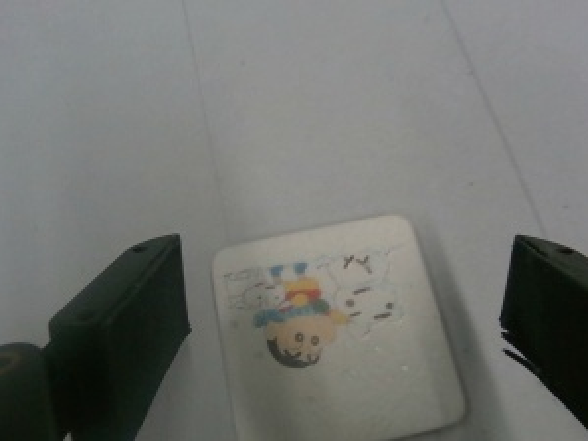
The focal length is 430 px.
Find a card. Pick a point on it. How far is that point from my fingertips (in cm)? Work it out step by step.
Where the fingertips would meet: at (339, 270), depth ≈ 11.2 cm
Card: at (339, 366), depth ≈ 10.7 cm
Ahead = object depth − fingertip depth = 10.7 − 11.2 = -0.5 cm
Right of the fingertips ≈ 0.0 cm
Down from the fingertips ≈ 2.4 cm
Distance = √(ahead² + right² + down²) = √((-0.5)² + 0.0² + 2.4²) = 2.5 cm
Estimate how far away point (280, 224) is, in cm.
12.7
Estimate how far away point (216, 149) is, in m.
0.134
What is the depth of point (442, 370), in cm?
10.8
